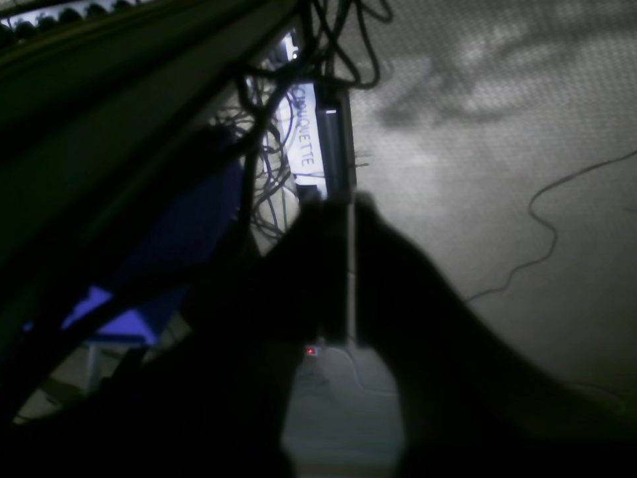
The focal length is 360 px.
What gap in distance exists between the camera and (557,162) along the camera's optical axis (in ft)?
2.139

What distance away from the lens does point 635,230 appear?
27.80 inches

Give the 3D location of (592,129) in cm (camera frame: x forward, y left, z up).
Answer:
(60.8, -48.7, 19.4)

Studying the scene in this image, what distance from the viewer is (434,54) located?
58.1 centimetres

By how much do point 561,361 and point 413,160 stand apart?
0.756 m

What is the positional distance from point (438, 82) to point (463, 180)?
0.196 metres

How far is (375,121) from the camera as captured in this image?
0.659 metres

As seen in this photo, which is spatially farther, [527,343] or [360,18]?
[527,343]

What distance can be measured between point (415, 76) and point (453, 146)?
0.147 meters

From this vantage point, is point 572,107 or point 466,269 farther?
point 466,269

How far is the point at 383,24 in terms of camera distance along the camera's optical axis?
1.865 feet

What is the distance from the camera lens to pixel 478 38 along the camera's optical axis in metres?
0.558

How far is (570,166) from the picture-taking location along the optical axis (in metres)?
0.651

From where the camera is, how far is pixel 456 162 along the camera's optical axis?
681 millimetres

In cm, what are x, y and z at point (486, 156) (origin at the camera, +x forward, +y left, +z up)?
(66.6, -31.8, 15.6)

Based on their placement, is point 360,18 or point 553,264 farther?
point 553,264

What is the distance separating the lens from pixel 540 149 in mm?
642

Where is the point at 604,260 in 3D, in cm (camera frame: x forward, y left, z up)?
(76.0, -63.6, -4.8)

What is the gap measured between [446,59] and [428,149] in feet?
0.508

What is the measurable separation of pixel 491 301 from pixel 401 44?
0.626 meters

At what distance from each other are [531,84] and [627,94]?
0.162m
